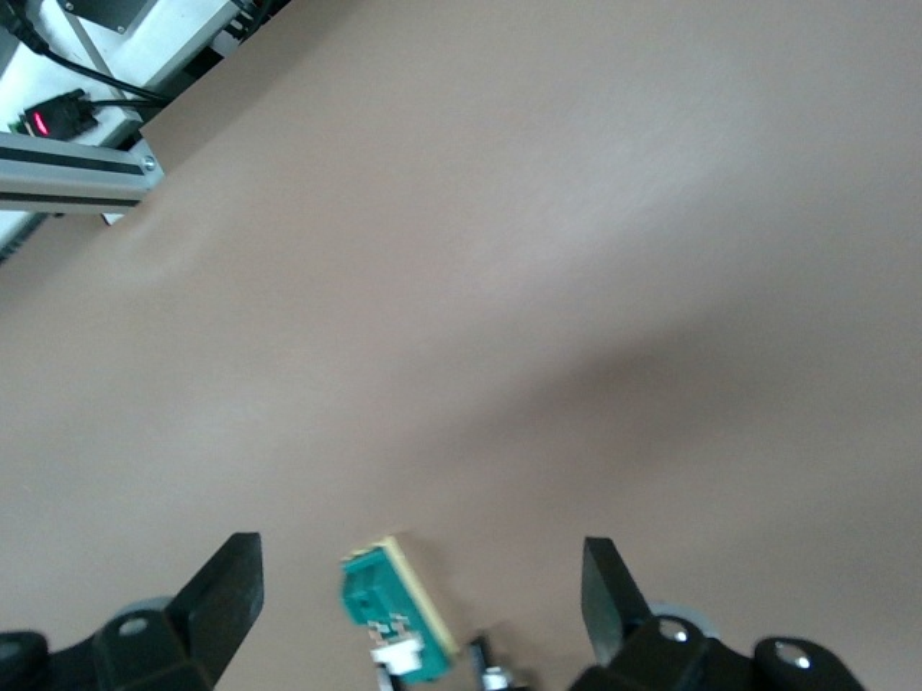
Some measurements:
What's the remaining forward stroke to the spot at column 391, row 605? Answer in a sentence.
The remaining forward travel before the fingers are even with the spot at column 391, row 605 is 10 inches.

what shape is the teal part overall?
It's roughly a rectangular block.

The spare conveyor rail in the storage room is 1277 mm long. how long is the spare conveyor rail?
1277 mm

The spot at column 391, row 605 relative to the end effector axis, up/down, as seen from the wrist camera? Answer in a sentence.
The gripper's vertical error to the spot at column 391, row 605, expressed in its own frame, is 7 inches down.

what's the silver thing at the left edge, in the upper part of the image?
It's a piece of slotted metal framing that looks like aluminum extrusion.

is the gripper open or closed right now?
It's open, with its two black fingers well apart.

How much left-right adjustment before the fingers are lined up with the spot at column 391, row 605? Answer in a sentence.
Laterally, the spot at column 391, row 605 lies away from the gripper tips by 2 inches left.

